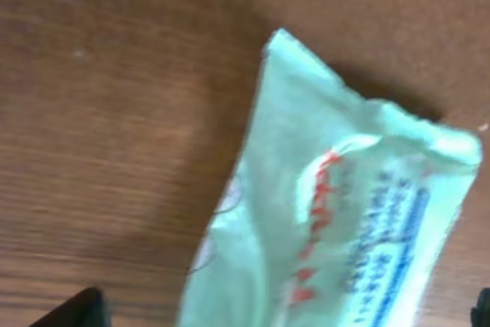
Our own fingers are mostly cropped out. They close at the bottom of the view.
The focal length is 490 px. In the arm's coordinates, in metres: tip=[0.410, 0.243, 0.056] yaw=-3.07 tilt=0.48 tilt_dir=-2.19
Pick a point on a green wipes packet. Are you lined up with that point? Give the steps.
Green wipes packet: pixel (355, 175)
Going straight down, the gripper lands at: (236, 254)
Gap right in the image: about 0.026 m
Gap up in the image: about 0.023 m
Image right, in the arm's axes = (cos(yaw), sin(yaw)) = (cos(-3.07), sin(-3.07)) = (-0.997, -0.072)
Image up, in the arm's axes = (-sin(yaw), cos(yaw)) = (0.072, -0.997)
Move = gap right * image right + gap up * image up = 0.026 * (-0.997, -0.072) + 0.023 * (0.072, -0.997) = (-0.024, -0.025) m
New position = tip + move = (0.410, 0.243) + (-0.024, -0.025) = (0.386, 0.218) m
Length of the move = sqrt((-0.024)^2 + (-0.025)^2) = 0.035 m
Lined up (within 0.02 m)? 0.035 >= 0.02, so no
